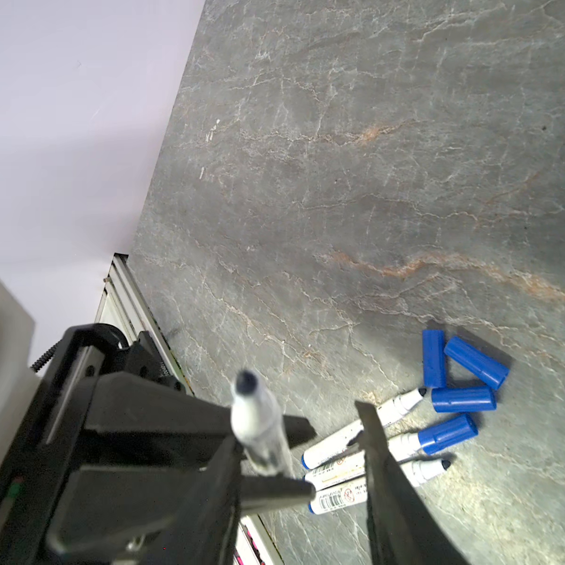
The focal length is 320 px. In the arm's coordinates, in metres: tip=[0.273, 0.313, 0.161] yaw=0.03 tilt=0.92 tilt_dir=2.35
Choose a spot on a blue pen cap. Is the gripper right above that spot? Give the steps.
Blue pen cap: at (434, 336)
Spot straight below the gripper: (451, 385)
Offset right in the image ≈ -0.007 m
Offset up in the image ≈ 0.028 m
Image right, in the arm's axes = (cos(yaw), sin(yaw)) = (cos(0.03), sin(0.03)) = (1.000, 0.030)
Image up, in the arm's axes = (-sin(yaw), cos(yaw)) = (-0.030, 1.000)
Move = offset right * image right + offset up * image up = -0.007 * (1.000, 0.030) + 0.028 * (-0.030, 1.000) = (-0.008, 0.028) m
Target = tip + move = (0.273, 0.313) + (-0.008, 0.028) = (0.265, 0.341) m
Distance to move = sqrt((-0.008)^2 + 0.028^2) = 0.029 m
Lined up (within 0.02 m)? 0.029 >= 0.02, so no
